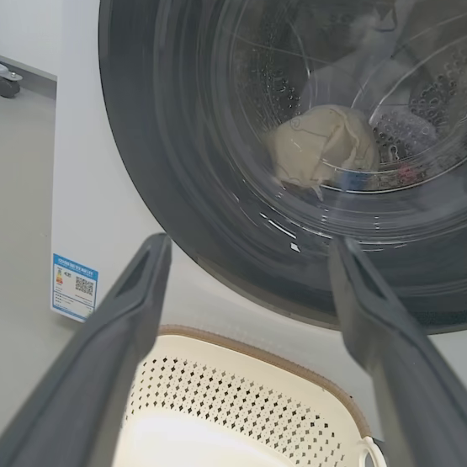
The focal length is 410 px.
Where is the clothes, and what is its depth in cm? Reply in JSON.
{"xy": [322, 143], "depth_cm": 45.1}
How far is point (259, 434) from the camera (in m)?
0.53
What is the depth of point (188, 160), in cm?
40.5
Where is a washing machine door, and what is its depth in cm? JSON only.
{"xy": [163, 129], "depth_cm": 39.1}
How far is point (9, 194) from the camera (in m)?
0.83
